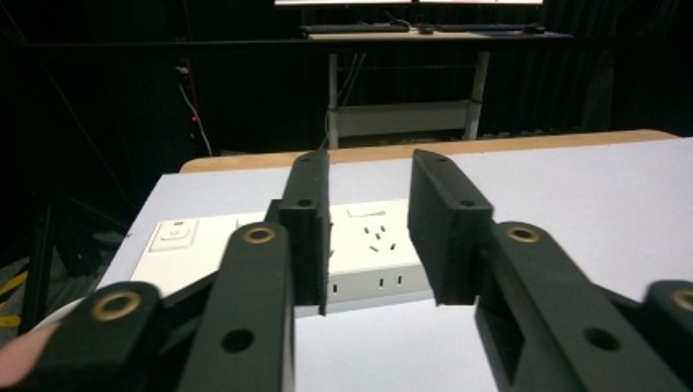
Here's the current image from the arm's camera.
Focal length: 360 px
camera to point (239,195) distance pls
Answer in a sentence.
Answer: It's about 37.5 cm away.
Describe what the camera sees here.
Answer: A black two-fingered gripper reaches over a table with a pale top, where a white power strip is lying. Behind the table, a desk with screens and keyboards stands in front of dark curtains or walls.
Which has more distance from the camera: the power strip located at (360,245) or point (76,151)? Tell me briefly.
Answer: Probably point (76,151).
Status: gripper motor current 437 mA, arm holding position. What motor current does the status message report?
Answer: 437 mA
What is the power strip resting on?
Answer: The power strip is on the pale tabletop.
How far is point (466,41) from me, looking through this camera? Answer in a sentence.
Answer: It's 108.3 cm away.
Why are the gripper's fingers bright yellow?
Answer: They aren't yellow; they are black.
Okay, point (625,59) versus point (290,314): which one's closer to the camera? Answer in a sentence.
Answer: That's point (290,314).
